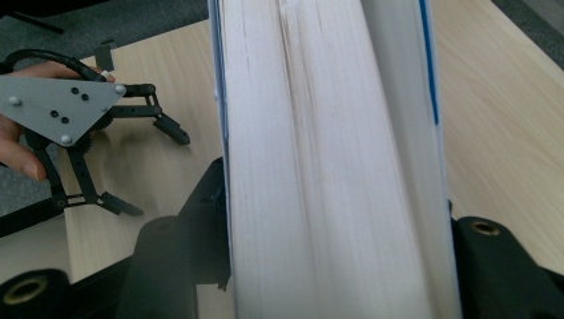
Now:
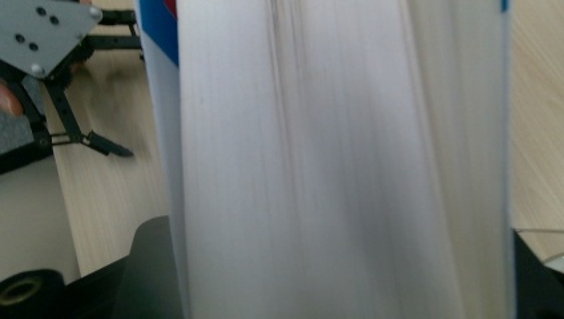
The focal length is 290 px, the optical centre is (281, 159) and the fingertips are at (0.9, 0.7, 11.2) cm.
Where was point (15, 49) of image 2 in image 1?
[49, 123]
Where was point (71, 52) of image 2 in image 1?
[95, 123]
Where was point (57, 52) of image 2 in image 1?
[85, 124]
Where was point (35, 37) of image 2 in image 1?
[67, 112]
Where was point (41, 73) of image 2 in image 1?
[69, 142]
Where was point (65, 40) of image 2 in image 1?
[92, 113]
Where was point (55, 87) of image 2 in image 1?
[76, 152]
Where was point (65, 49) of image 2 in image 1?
[92, 121]
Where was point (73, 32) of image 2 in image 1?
[100, 106]
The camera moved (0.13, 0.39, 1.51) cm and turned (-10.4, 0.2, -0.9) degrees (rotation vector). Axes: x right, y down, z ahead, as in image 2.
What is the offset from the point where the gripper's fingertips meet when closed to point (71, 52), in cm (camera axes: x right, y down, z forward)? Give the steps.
In image 1: (95, 123)
Lens distortion: small
Without the rotation = (95, 123) rotated by (10.4, -0.2, 0.9) degrees = (87, 64)
Shift in x = 87 − 71 = 16 px
Pixels from centre = 87 − 281 = -194 px
Depth = (focal length × move right − pixels from centre × move ahead) ÷ shift = (290 × 0.13 − (-194) × 1.51) ÷ 16 = (37.7 − (-292.94)) ÷ 16 = 330.64 ÷ 16 = 20.7 cm
Right of the camera ≈ -15.2 cm
Down from the camera ≈ -7.7 cm
From the fingertips = (right, down, depth) − fingertips = (-15.2, -7.7, 20.7) − (0.9, 0.7, 11.2) = (-16.1, -8.4, 9.5) cm
Would closing now pinch that exact spot? no
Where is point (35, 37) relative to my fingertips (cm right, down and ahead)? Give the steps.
In image 1: (67, 112)
Lens distortion: small
Without the rotation = (67, 112) rotated by (10.4, -0.2, 0.9) degrees = (56, 52)
Shift in x = 56 − 35 = 21 px
Pixels from centre = 56 − 281 = -225 px
Depth = (focal length × move right − pixels from centre × move ahead) ÷ shift = (290 × 0.13 − (-225) × 1.51) ÷ 21 = (37.7 − (-339.75)) ÷ 21 = 377.45 ÷ 21 = 18.0 cm
Right of the camera = (x − centre x) × depth ÷ focal length = (35 − 281) × 18.0 ÷ 290 = -15.3 cm
Down from the camera = (y − centre y) × depth ÷ focal length = (37 − 159) × 18.0 ÷ 290 = -7.6 cm
From the fingertips = (right, down, depth) − fingertips = (-15.3, -7.6, 18.0) − (0.9, 0.7, 11.2) = (-16.2, -8.3, 6.8) cm
Would closing now pinch that exact spot? no
